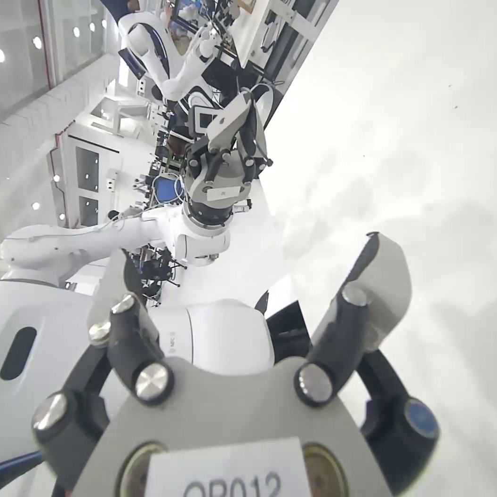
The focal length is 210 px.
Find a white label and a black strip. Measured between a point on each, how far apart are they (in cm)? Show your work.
White label: pixel (269, 468), depth ≈ 4.4 cm
Black strip: pixel (77, 139), depth ≈ 472.3 cm
Difference in the image plane ≈ 434.5 cm
Depth difference = 472.3 - 4.4 = 467.9 cm
Straight-line distance = sqrt(difference in the image plane^2 + depth difference^2) = sqrt(434.5^2 + 467.9^2) = 638.5 cm
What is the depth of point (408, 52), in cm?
25.7
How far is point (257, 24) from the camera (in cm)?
112.4
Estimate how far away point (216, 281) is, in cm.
260.7
